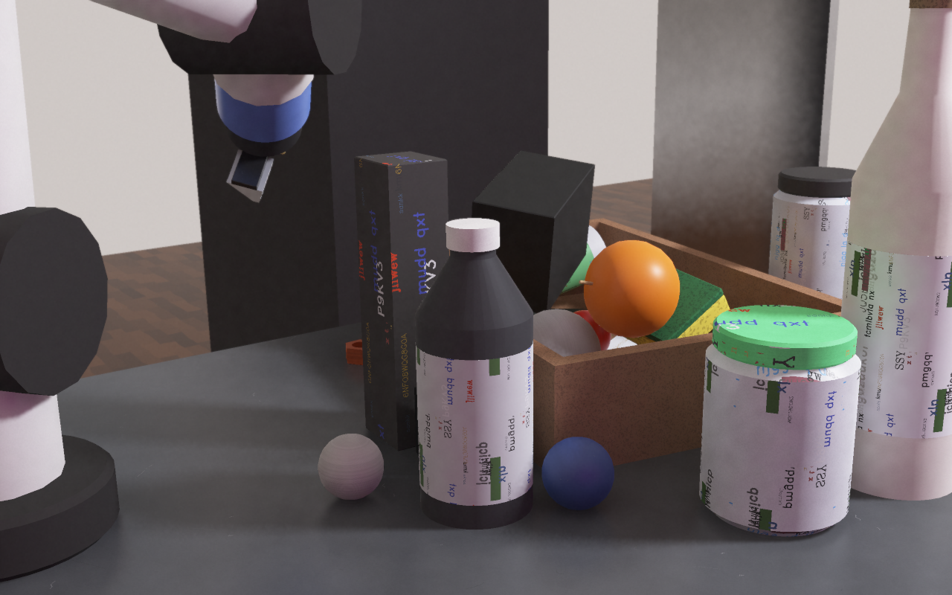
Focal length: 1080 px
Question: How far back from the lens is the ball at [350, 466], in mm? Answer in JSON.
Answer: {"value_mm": 634}

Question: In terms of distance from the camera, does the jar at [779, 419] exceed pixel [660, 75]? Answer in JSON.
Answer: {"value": false}

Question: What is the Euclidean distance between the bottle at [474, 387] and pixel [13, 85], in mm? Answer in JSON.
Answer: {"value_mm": 288}

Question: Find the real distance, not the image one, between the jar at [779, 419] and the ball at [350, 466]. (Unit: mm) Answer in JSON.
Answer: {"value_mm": 246}

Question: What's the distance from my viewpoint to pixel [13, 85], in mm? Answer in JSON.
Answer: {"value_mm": 554}

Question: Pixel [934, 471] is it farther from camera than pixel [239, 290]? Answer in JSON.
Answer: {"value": false}

